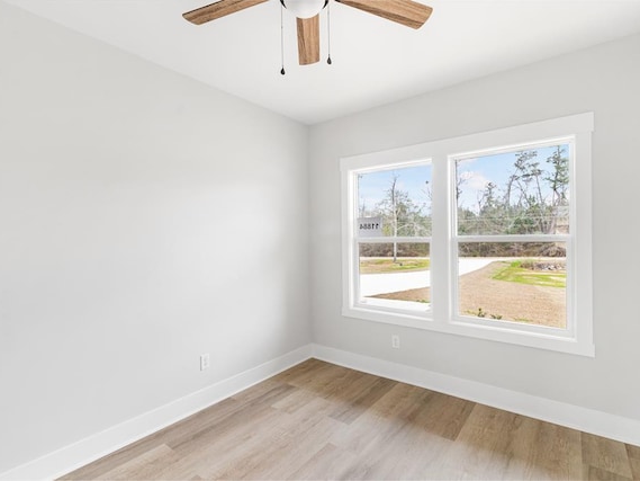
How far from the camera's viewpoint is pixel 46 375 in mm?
1871

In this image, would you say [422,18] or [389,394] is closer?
[422,18]

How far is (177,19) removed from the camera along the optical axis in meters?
1.93

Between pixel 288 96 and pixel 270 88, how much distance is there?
21 cm

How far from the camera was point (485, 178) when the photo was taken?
9.11 ft

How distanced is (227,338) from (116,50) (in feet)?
7.47

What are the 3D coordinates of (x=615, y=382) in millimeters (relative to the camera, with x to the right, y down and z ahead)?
(1938, 928, 2185)

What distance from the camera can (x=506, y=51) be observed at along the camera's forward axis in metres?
2.29

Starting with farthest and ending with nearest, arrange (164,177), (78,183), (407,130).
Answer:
1. (407,130)
2. (164,177)
3. (78,183)

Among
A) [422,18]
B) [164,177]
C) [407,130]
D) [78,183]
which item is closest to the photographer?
[422,18]

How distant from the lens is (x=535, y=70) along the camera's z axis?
2425 millimetres

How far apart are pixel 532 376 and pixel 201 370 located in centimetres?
253

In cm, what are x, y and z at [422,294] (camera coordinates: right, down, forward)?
(96, 51, 312)

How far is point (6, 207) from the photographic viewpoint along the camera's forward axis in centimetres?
174

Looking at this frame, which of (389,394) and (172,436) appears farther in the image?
(389,394)

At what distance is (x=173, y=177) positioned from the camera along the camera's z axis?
2477 millimetres

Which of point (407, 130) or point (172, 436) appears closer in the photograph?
point (172, 436)

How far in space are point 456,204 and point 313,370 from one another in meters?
2.12

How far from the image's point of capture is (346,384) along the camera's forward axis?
3046mm

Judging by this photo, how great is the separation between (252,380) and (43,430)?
5.04ft

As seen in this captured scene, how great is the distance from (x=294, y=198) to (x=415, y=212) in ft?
4.17

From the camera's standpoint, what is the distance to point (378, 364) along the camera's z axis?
3.25m

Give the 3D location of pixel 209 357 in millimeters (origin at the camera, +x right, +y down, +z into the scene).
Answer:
(-904, 958, 2706)
